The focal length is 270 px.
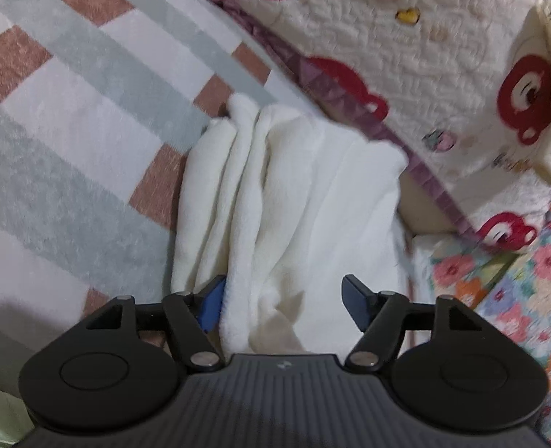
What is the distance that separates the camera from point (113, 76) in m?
0.181

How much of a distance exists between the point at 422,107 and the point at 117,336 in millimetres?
576

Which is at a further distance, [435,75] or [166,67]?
[435,75]

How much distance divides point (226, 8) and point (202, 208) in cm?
37.8

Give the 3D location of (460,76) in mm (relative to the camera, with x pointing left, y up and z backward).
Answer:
(-352, 279, -371)

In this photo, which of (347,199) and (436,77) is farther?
(436,77)

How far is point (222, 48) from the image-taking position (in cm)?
31.1

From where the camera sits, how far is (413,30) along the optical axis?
13.03 inches

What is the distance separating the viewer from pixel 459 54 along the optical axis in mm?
336

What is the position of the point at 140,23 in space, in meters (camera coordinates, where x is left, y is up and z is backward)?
(0.151, 0.219, -0.211)

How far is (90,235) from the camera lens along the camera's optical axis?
0.488ft

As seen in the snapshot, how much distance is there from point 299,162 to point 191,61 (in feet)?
0.623

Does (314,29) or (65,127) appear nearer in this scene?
(65,127)

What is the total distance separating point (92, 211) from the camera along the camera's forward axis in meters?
0.153

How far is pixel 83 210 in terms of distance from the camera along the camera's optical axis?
0.486 feet

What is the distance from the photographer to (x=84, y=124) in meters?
0.157

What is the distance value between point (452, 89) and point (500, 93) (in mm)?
126

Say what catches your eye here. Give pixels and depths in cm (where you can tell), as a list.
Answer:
- cream fleece garment [290,196]: 18.8 cm
- checked blanket [79,145]: 15.2 cm
- floral fabric [515,283]
